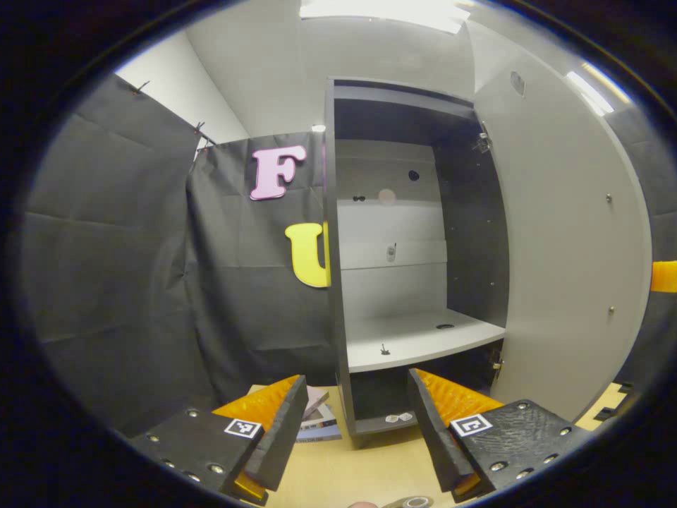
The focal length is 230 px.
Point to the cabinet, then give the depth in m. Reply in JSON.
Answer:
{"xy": [394, 233], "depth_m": 0.682}

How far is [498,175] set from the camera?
0.393m

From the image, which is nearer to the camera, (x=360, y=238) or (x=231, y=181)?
(x=360, y=238)

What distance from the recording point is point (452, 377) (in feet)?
1.713

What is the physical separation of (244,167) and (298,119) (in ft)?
6.066

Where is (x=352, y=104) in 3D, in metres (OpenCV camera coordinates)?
(0.028, -0.400, 0.420)

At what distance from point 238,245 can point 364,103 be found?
0.825 metres

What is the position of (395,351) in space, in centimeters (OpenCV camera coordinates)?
(11.2, 22.3, 40.4)

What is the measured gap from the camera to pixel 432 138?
2.037ft

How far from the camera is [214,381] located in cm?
82.3

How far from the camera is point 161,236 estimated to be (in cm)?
76.4

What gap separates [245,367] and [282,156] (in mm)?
1213

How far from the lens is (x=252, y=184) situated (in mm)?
1032

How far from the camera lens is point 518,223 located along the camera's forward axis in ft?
1.169

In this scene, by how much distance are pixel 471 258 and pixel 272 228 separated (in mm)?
816

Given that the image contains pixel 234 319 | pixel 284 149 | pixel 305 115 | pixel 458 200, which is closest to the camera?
pixel 458 200

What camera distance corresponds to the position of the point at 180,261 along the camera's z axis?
0.862 metres

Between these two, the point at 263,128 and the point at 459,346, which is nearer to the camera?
the point at 459,346
